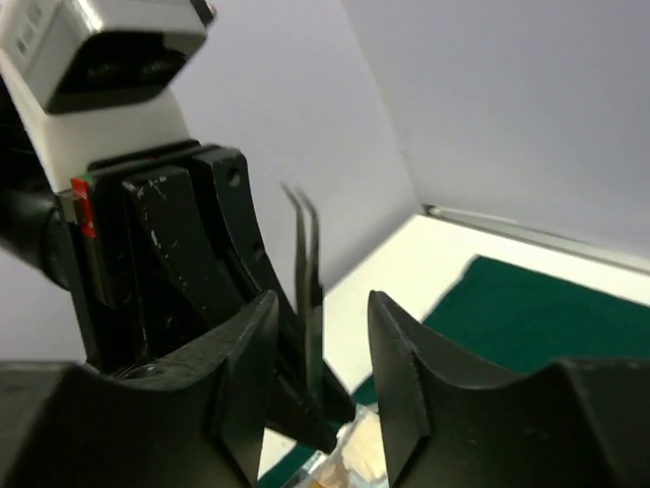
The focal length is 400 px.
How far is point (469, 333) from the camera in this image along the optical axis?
53.6cm

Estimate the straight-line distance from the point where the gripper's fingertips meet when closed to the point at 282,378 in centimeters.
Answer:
3.4

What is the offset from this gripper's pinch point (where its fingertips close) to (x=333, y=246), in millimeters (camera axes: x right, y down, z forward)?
(24, -11, 626)

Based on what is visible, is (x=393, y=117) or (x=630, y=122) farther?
(x=393, y=117)

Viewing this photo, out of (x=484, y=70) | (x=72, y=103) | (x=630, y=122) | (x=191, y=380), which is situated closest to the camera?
(x=191, y=380)

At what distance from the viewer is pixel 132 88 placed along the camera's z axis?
13.6 cm

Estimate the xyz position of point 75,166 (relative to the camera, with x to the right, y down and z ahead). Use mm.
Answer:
(-82, -25, 132)

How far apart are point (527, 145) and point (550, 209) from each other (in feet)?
0.374

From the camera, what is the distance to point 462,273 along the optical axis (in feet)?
2.060

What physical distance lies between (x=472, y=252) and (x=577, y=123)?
0.818 ft

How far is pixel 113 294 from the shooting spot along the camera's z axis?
139 mm

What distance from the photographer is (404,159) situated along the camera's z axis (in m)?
0.808

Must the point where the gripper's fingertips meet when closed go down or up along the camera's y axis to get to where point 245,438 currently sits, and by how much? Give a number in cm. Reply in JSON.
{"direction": "down", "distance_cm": 3.0}

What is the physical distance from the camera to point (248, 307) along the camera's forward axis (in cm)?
12.3

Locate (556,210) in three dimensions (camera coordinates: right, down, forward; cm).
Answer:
(35.1, -4.8, 59.8)

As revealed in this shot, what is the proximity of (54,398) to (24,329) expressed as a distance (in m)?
0.631

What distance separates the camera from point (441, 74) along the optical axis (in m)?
0.599

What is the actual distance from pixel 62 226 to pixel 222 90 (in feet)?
1.670

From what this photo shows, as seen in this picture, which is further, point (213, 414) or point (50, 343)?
point (50, 343)

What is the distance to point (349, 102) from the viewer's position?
0.706m

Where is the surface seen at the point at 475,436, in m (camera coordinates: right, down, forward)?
(0.020, 0.025, 0.051)

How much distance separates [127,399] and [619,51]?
0.524 meters

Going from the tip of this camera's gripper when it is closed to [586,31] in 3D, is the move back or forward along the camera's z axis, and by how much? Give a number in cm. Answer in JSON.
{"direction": "forward", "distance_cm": 26.1}

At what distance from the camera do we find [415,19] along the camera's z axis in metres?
0.566

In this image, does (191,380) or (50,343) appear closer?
(191,380)

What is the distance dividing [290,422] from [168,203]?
0.308 feet

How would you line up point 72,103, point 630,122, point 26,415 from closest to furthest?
point 26,415, point 72,103, point 630,122
